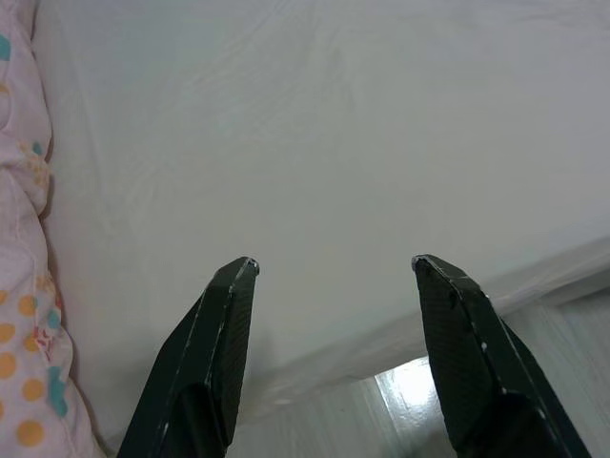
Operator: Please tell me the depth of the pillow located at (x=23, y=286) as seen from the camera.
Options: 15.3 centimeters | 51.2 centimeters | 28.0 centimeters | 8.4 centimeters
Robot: 28.0 centimeters
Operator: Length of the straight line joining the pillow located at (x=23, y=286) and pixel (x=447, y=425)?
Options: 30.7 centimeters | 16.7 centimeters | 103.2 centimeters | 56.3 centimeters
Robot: 30.7 centimeters
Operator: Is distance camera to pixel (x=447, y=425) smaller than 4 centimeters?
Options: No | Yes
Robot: No
